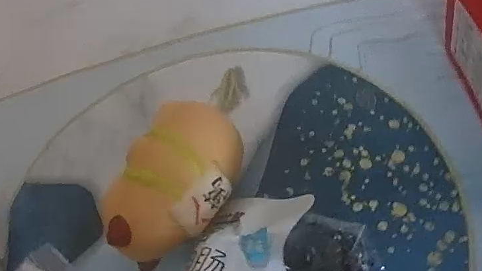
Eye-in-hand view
**Question:** 0.03 m: is the yellow toy wider than that? (yes/no)
**Answer:** Yes.

